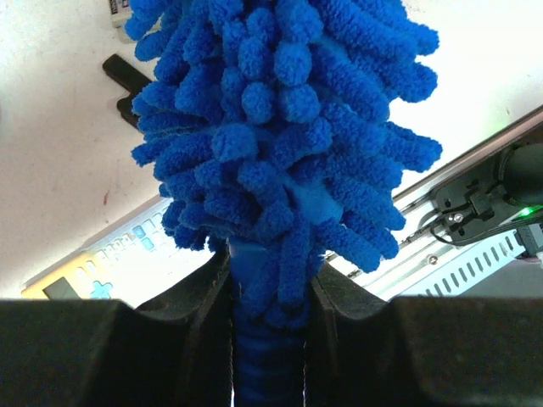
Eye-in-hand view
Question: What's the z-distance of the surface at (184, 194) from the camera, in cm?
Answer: 9.7 cm.

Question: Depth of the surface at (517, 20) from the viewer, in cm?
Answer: 35.1 cm.

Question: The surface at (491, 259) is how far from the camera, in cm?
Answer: 36.6 cm.

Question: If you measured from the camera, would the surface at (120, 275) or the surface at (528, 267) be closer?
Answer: The surface at (120, 275).

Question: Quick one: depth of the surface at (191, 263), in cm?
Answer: 31.4 cm.

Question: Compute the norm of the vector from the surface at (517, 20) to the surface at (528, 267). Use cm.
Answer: 27.0 cm.

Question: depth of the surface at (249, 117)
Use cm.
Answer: 8.3 cm.

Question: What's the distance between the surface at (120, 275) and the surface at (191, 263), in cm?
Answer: 6.5 cm.

